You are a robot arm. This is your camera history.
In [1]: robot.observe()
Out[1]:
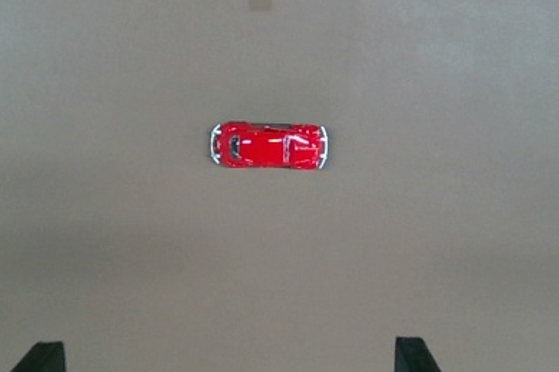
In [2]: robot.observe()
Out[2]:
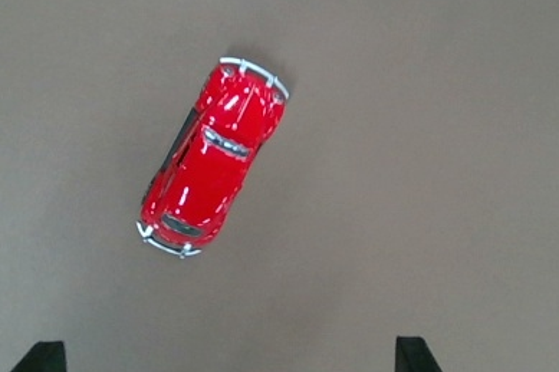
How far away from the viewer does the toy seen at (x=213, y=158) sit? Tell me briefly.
29.1 cm from the camera.

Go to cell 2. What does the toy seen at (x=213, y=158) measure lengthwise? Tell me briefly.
Roughly 11.9 cm at its longest.

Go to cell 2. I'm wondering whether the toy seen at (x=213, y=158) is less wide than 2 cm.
no

